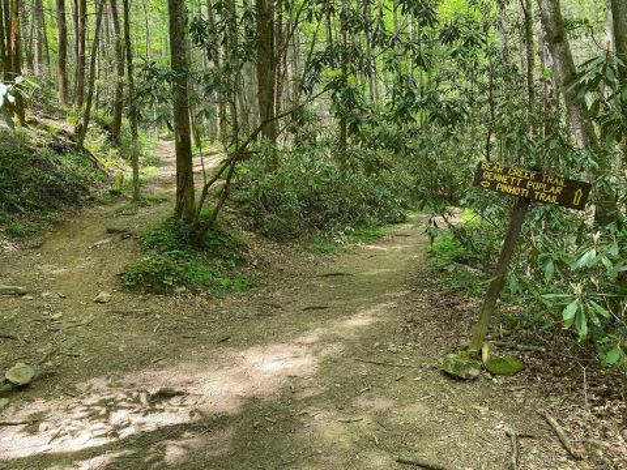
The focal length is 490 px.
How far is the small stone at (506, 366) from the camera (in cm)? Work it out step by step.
Opposite edges: (484, 364), (524, 367)
True size ≈ 39.0 cm
Size in the image = √((524 − 484)² + (367 − 364)²) = 40 px
Depth = focal length × true size ÷ size in the image = 490 × 39.0 ÷ 40 = 477.8 cm
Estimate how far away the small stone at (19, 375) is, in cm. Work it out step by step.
Opposite edges: (4, 374), (35, 374)
True size ≈ 28.5 cm
Size in the image = 35 − 4 = 31 px
Depth = focal length × true size ÷ size in the image = 490 × 28.5 ÷ 31 = 450.5 cm
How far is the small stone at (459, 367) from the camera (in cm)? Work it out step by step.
Opposite edges: (441, 365), (481, 365)
True size ≈ 39.3 cm
Size in the image = 481 − 441 = 40 px
Depth = focal length × true size ÷ size in the image = 490 × 39.3 ÷ 40 = 481.4 cm
